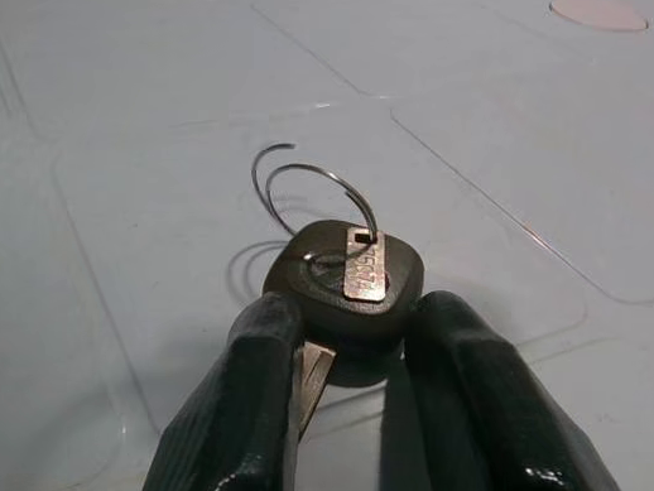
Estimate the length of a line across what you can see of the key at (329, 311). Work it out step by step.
Real size ≈ 3.1 cm
Endpoints: (279, 256), (370, 355)
Size in pixels = √((370 - 279)² + (355 - 256)²) = 134 px
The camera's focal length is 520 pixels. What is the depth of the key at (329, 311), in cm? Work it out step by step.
Depth = focal length · real size / size in pixels = 520 · 3.1 / 134 = 12.0 cm
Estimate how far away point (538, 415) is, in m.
0.067
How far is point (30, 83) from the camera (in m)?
0.176
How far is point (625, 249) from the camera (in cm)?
13.6
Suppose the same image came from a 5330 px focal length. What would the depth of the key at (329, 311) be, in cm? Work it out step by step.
Depth = focal length · real size / size in pixels = 5330 · 3.1 / 134 = 123.3 cm
